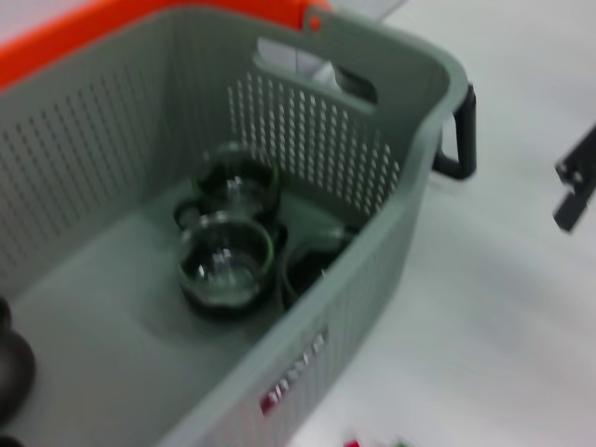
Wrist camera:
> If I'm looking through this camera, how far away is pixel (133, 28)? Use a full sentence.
The z-distance from the camera to pixel (133, 28) is 41.9 cm.
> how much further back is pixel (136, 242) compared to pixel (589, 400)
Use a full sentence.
The depth of pixel (136, 242) exceeds that of pixel (589, 400) by 9.6 cm.
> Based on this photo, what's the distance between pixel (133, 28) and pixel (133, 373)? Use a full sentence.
Between pixel (133, 28) and pixel (133, 373), the distance is 25.3 cm.
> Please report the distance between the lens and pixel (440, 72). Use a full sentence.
The distance between the camera and pixel (440, 72) comes out to 33.7 cm.
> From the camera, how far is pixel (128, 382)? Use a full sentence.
Pixel (128, 382) has a depth from the camera of 41.0 cm.
